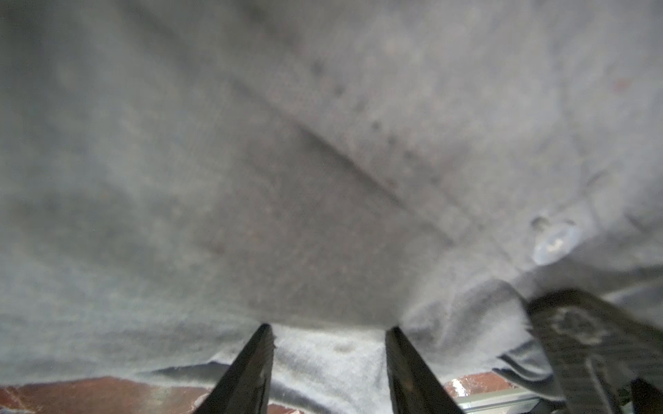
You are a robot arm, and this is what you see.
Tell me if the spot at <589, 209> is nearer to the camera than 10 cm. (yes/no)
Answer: Yes.
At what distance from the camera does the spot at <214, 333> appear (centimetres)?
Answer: It's 9 cm away.
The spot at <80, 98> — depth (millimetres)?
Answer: Close to 45 mm.
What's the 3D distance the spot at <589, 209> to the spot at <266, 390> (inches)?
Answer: About 5 in, straight-line.
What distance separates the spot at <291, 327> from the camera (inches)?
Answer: Its depth is about 3 in.
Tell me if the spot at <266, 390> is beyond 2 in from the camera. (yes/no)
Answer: Yes.
